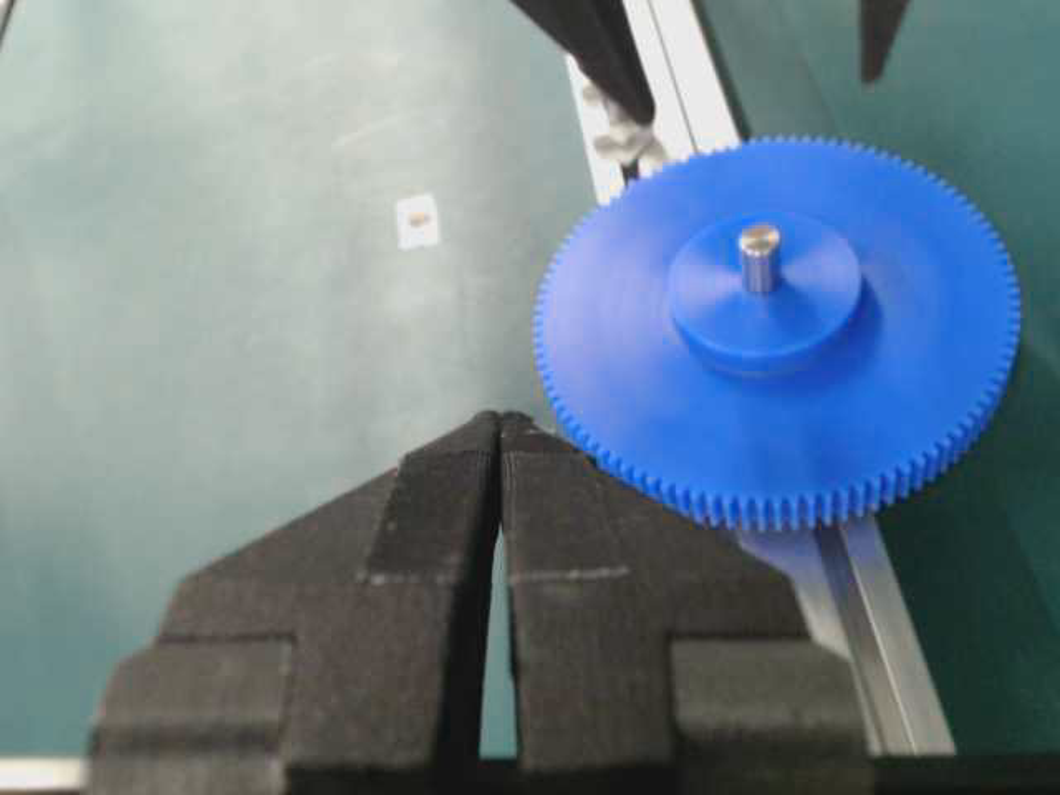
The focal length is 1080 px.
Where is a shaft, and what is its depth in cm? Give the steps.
Position in the image: (761, 257)
Opposite edges: (753, 290), (762, 223)
Size in pixels = sqrt((762 - 753)^2 + (290 - 223)^2) = 68 px
Actual size ≈ 2.1 cm
Distance from the camera = focal length * actual size / size in pixels = 1080 * 2.1 / 68 = 33.4 cm
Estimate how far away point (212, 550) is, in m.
0.401
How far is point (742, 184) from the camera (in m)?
0.366
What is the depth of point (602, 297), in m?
0.353
